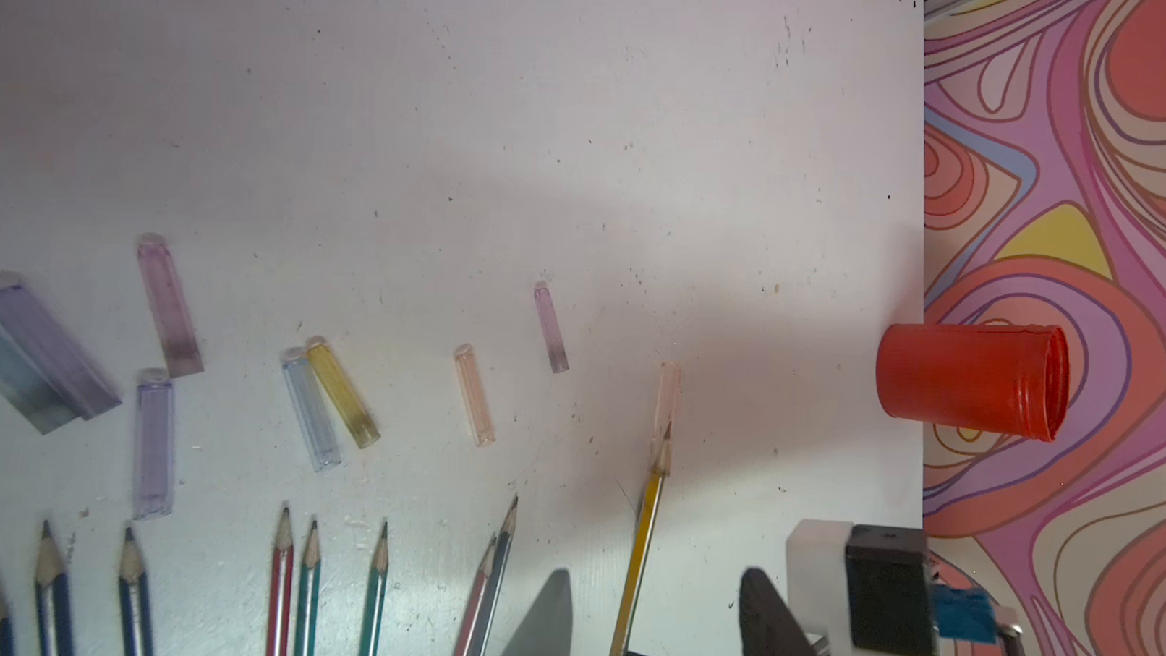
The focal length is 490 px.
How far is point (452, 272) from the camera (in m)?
0.255
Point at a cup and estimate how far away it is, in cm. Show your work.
Pixel: (970, 382)
Edge pixels: (972, 428), (974, 325)
Size in the image = √((974 - 972)² + (428 - 325)²) = 103 px
Actual size ≈ 9.8 cm
Distance from the camera = focal length · actual size / size in the image = 490 · 9.8 / 103 = 46.6 cm
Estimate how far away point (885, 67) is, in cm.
57.0
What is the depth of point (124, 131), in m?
0.180
